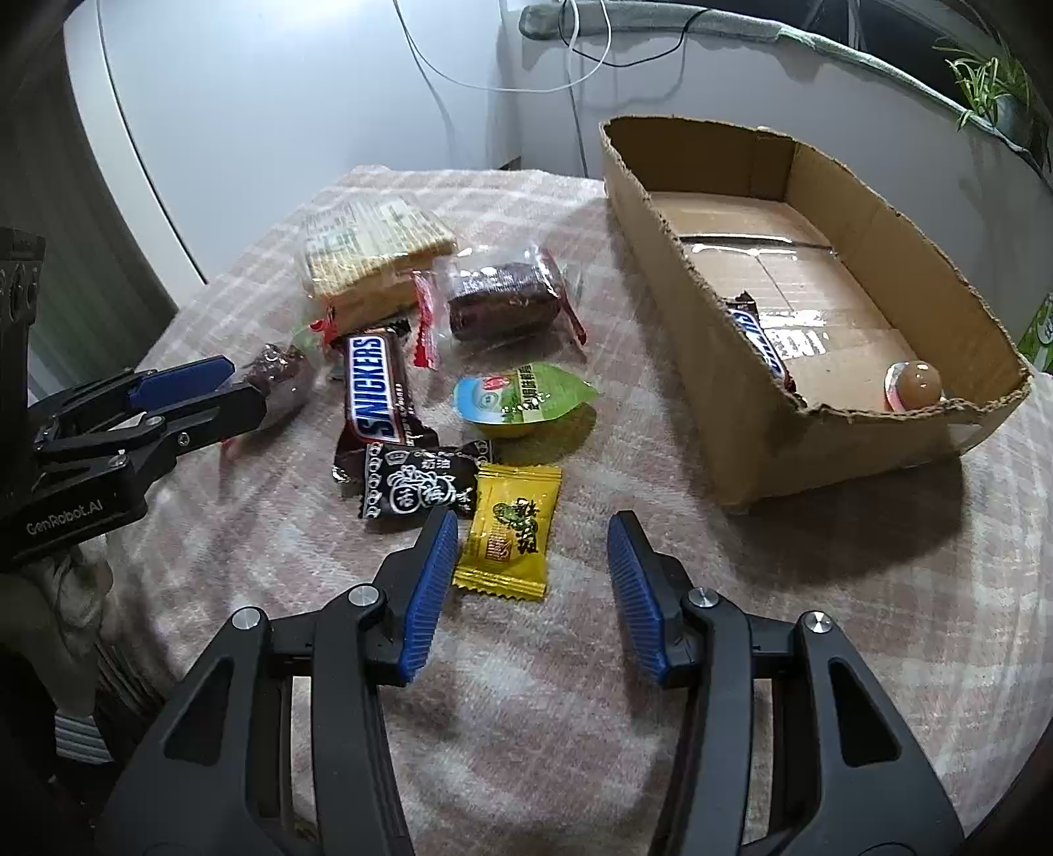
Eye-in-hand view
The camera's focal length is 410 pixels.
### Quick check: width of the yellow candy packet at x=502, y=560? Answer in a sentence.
To grasp the yellow candy packet at x=502, y=560, the gripper must open about 23 millimeters.

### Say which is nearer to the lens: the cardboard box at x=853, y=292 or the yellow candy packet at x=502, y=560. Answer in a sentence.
Of the cardboard box at x=853, y=292 and the yellow candy packet at x=502, y=560, the shallower in depth is the yellow candy packet.

